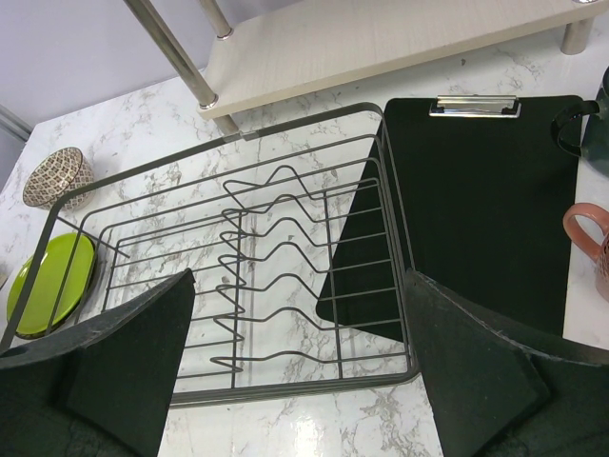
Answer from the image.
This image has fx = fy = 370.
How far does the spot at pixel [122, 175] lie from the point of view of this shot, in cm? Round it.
43 centimeters
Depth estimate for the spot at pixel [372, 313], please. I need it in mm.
366 millimeters
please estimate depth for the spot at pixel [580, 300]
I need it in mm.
313 millimeters
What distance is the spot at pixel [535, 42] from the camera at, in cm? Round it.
46 centimeters
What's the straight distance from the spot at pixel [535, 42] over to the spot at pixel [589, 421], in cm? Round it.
54 centimeters
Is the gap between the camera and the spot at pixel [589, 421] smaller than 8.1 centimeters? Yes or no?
yes
